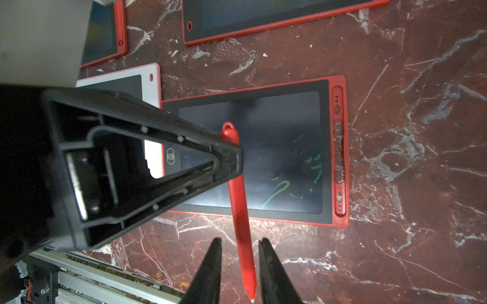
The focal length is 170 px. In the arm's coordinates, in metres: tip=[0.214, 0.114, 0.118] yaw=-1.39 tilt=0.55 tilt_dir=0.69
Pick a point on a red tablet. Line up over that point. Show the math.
Red tablet: pixel (290, 118)
Where the gripper would land: (245, 238)
Offset right in the image ≈ 0.025 m
Offset up in the image ≈ 0.084 m
Image right, in the arm's axes = (cos(yaw), sin(yaw)) = (cos(-1.39), sin(-1.39)) = (0.180, -0.984)
Image up, in the arm's axes = (-sin(yaw), cos(yaw)) = (0.984, 0.180)
Move = offset right × image right + offset up × image up = 0.025 × (0.180, -0.984) + 0.084 × (0.984, 0.180) = (0.087, -0.009) m
Goal = tip + move = (0.214, 0.114) + (0.087, -0.009) = (0.301, 0.105) m
Length of the move = √(0.087² + (-0.009)²) = 0.087 m
Already lined up (within 0.02 m)? 0.087 ≥ 0.02, so no
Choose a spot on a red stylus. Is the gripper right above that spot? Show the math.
Red stylus: pixel (229, 135)
Where the gripper would land: (245, 238)
Offset right in the image ≈ -0.005 m
Offset up in the image ≈ 0.057 m
Image right, in the arm's axes = (cos(yaw), sin(yaw)) = (cos(-1.39), sin(-1.39)) = (0.180, -0.984)
Image up, in the arm's axes = (-sin(yaw), cos(yaw)) = (0.984, 0.180)
Move = offset right × image right + offset up × image up = -0.005 × (0.180, -0.984) + 0.057 × (0.984, 0.180) = (0.055, 0.015) m
Goal = tip + move = (0.214, 0.114) + (0.055, 0.015) = (0.269, 0.129) m
Length of the move = √(0.055² + 0.015²) = 0.057 m
Lined up (within 0.02 m)? 0.057 ≥ 0.02, so no
